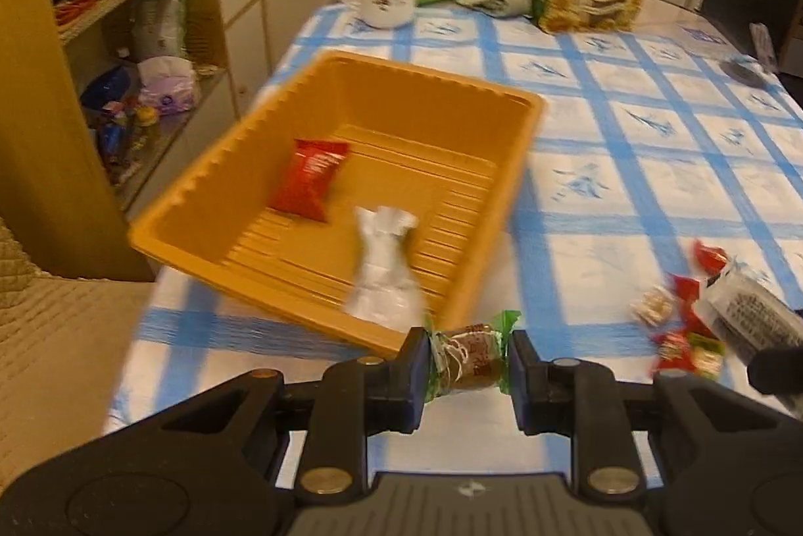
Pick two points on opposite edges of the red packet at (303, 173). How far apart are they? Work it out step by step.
Actual size ≈ 3.6 cm
Edges: (287, 168), (331, 183)
Size in the image = √((331 − 287)² + (183 − 168)²) = 46 px
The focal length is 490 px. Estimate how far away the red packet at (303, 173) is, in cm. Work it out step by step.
Depth = focal length × actual size / size in the image = 490 × 3.6 / 46 = 38.3 cm
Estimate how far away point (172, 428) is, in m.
0.07
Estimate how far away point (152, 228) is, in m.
0.26
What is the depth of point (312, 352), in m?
0.28
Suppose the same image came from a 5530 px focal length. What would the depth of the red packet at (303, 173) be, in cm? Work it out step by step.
Depth = focal length × actual size / size in the image = 5530 × 3.6 / 46 = 432.8 cm
